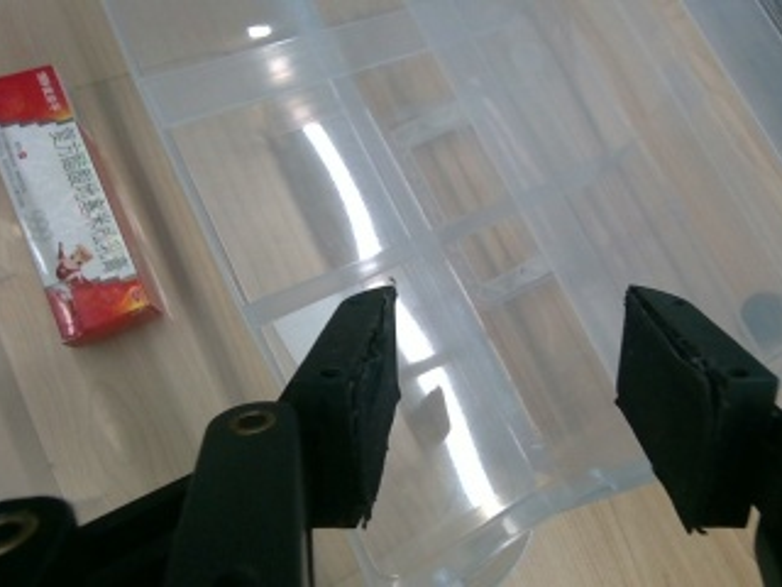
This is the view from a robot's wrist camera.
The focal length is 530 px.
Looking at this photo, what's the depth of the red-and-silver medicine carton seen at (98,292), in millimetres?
245 millimetres
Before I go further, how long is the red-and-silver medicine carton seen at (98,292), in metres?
0.138 metres
